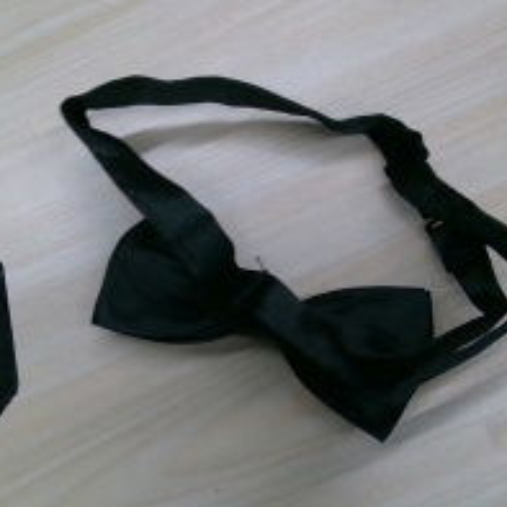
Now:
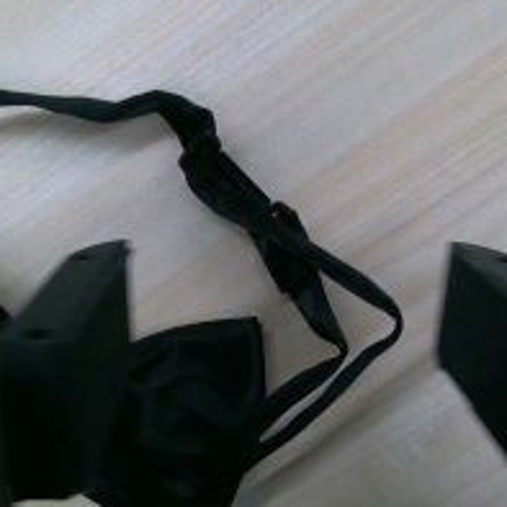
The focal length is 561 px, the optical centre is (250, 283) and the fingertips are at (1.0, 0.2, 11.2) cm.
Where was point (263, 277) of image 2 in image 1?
[432, 261]
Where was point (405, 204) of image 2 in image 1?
out of view
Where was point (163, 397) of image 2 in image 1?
[358, 329]
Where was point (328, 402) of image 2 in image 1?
[478, 350]
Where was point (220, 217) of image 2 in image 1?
[408, 211]
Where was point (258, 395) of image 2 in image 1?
[427, 337]
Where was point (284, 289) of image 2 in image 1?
[451, 269]
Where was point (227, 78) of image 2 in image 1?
[419, 119]
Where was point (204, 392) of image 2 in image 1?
[387, 330]
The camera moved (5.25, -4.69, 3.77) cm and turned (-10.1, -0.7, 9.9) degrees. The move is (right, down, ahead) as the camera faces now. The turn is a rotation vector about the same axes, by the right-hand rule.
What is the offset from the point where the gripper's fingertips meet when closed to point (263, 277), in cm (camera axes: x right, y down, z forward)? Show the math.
Match in image 1: (432, 261)
Lens distortion: small
Without the rotation = (432, 261) rotated by (10.1, 0.7, -9.9) degrees = (429, 127)
Shift in x = 429 - 263 = 166 px
Pixels from centre = 429 - 250 = 179 px
Depth = (focal length × move right - pixels from centre × move ahead) / shift = (561 × 5.25 - 179 × 3.77) / 166 = (2945.25 - 674.83) / 166 = 2270.42 / 166 = 13.7 cm
Right of the camera = (x - centre x) × depth / focal length = (263 - 250) × 13.7 / 561 = 0.3 cm
Down from the camera = (y - centre y) × depth / focal length = (277 - 283) × 13.7 / 561 = -0.1 cm
Offset = (right, down, depth) - fingertips = (0.3, -0.1, 13.7) - (1.0, 0.2, 11.2) = (-0.7, -0.3, 2.5) cm
Between the fingers? no
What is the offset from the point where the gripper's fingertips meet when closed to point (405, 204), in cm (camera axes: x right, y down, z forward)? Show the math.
Match in image 1: out of view, so can't triangulate
Estimated depth ≈ 13.6 cm
Right of the camera = (x - centre x) × depth / focal length = (405 - 250) × 13.6 / 561 = 3.8 cm
Down from the camera = (y - centre y) × depth / focal length = (204 - 283) × 13.6 / 561 = -1.9 cm
Offset = (right, down, depth) - fingertips = (3.8, -1.9, 13.6) - (1.0, 0.2, 11.2) = (2.8, -2.1, 2.4) cm
Between the fingers? no
